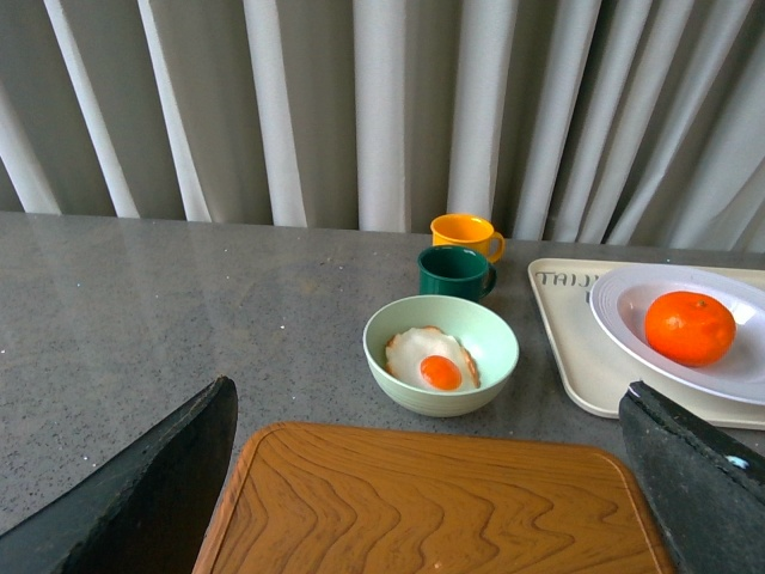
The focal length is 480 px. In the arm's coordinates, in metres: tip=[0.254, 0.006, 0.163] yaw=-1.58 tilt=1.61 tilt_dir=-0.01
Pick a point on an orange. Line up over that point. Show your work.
Orange: at (689, 325)
Where the gripper would land: below the picture
Gap right in the picture ≈ 0.269 m
Gap up in the picture ≈ 0.278 m
Picture right, in the arm's axes = (cos(yaw), sin(yaw)) = (cos(-1.58), sin(-1.58)) = (-0.009, -1.000)
Picture up, in the arm's axes = (-sin(yaw), cos(yaw)) = (1.000, -0.009)
Move = gap right × picture right + gap up × picture up = 0.269 × (-0.009, -1.000) + 0.278 × (1.000, -0.009) = (0.276, -0.272) m
Target = tip + move = (0.254, 0.006) + (0.276, -0.272) = (0.530, -0.266) m
Distance to move = √(0.276² + (-0.272)²) = 0.388 m
Lined up to begin with (within 0.02 m)? 0.388 ≥ 0.02, so no
